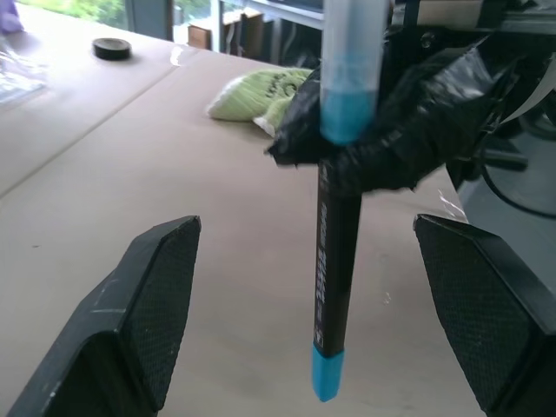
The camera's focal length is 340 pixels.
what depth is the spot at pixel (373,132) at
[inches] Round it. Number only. 3
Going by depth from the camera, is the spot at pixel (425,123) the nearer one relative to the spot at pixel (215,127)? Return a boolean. true
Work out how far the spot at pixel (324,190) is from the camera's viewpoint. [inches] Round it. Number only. 3
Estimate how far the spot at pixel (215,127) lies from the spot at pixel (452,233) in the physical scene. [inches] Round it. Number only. 13
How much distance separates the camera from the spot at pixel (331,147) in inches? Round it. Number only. 3
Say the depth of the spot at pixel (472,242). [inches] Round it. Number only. 3
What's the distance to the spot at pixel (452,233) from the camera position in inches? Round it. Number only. 3
